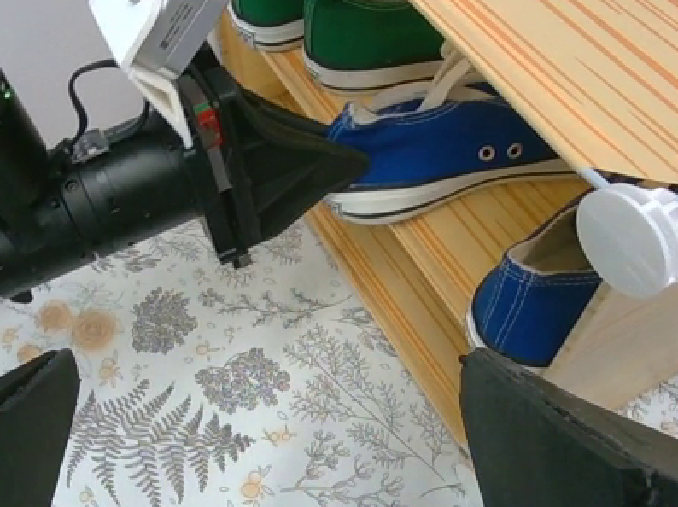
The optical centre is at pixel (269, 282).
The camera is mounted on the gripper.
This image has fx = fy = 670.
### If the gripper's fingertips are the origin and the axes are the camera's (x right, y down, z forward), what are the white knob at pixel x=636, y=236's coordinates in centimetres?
(10.7, -3.2, 4.3)

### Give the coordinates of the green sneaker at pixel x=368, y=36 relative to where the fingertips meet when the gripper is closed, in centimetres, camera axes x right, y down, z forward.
(6.6, -18.1, 29.0)

